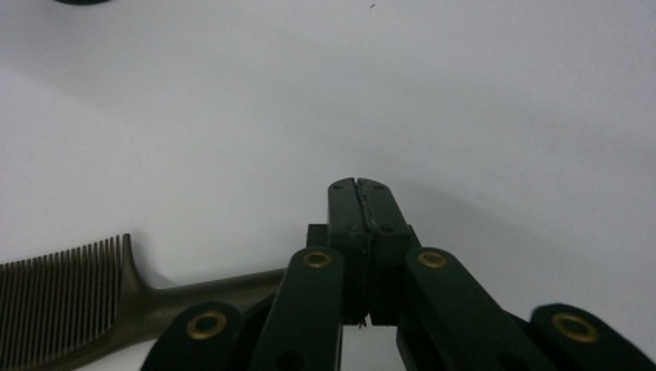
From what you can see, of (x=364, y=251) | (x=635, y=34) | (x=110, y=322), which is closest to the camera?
(x=364, y=251)

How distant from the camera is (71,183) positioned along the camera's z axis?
15.7cm

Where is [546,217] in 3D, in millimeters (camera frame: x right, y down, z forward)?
(93, 14, 142)

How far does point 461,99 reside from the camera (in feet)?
0.507

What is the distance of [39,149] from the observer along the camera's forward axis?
162 millimetres

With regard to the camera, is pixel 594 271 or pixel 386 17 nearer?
pixel 594 271

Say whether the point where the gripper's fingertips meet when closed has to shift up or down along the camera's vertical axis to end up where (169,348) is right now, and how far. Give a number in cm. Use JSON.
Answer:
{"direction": "down", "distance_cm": 1.8}

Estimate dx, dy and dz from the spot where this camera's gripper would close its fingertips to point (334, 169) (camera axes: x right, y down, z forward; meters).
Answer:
(-0.005, -0.014, 0.039)

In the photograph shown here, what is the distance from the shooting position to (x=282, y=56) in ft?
0.540

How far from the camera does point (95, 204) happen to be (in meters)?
0.154

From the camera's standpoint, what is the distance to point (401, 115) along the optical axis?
15.5cm

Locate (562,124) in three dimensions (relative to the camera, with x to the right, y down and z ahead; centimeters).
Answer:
(10.5, -2.7, 14.9)

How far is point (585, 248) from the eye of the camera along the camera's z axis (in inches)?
5.43

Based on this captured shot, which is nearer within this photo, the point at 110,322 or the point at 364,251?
the point at 364,251

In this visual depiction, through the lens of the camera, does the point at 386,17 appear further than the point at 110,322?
Yes

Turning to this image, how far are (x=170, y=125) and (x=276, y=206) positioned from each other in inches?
2.58

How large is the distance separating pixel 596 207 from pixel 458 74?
8.2 cm

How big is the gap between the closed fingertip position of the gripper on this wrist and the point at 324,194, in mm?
38

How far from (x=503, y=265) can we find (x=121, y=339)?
156 mm

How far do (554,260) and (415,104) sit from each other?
0.088 metres

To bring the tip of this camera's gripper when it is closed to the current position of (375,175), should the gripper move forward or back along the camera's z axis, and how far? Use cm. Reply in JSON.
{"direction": "forward", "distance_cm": 3.7}

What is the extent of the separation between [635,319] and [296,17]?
0.197m

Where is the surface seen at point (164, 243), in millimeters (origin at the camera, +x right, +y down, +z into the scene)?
(-72, 26, 149)

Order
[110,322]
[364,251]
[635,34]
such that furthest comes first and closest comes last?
[635,34]
[110,322]
[364,251]

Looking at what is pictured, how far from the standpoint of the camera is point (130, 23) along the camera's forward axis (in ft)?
0.571

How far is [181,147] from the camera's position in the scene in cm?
15.8

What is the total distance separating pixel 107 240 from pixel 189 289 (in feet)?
0.169
